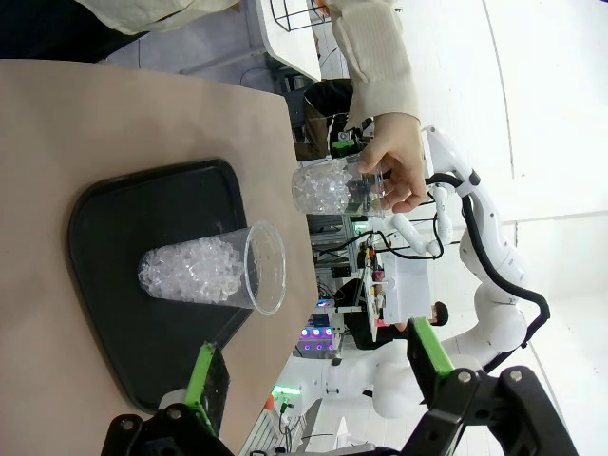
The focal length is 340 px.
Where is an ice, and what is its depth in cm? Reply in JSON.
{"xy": [201, 270], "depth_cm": 30.9}
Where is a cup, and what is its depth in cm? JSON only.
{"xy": [235, 268], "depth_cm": 29.4}
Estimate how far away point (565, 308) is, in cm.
366.2
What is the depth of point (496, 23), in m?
2.948
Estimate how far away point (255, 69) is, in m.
2.605
